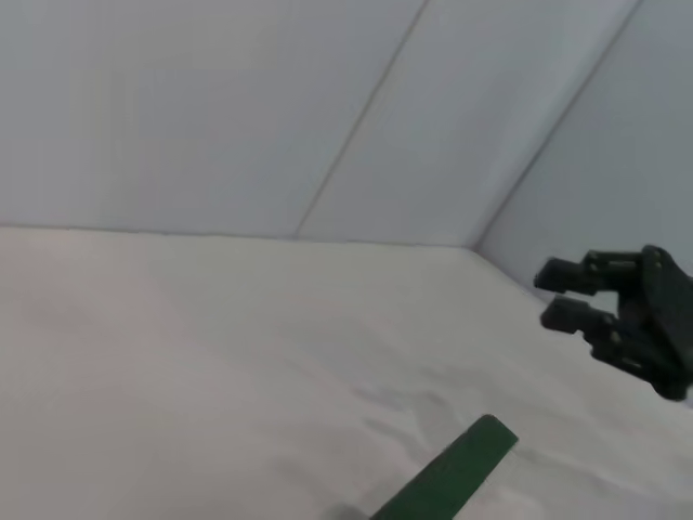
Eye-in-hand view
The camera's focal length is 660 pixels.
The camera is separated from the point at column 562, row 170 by 32 in.
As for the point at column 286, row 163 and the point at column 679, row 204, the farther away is the point at column 679, row 204.
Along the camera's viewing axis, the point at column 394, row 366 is 18 in out.
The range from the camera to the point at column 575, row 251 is 31 in.
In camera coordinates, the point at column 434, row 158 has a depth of 26 in.
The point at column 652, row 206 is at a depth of 29 in.
